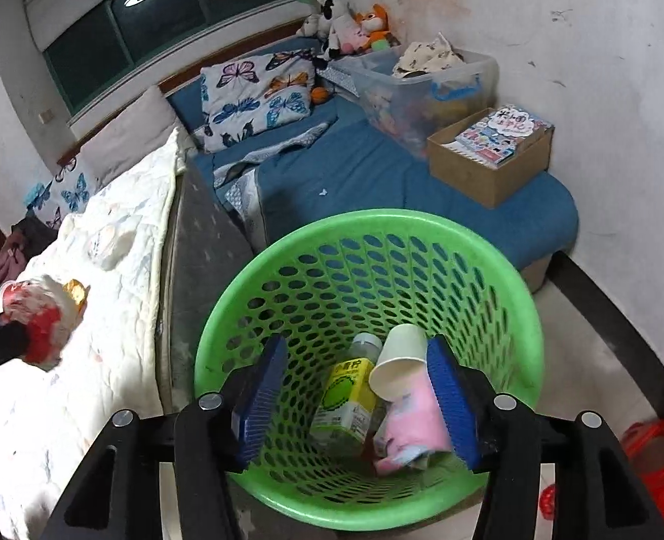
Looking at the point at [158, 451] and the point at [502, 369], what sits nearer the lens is the point at [158, 451].
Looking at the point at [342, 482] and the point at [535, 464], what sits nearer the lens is the point at [535, 464].
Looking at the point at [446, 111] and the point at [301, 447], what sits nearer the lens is the point at [301, 447].
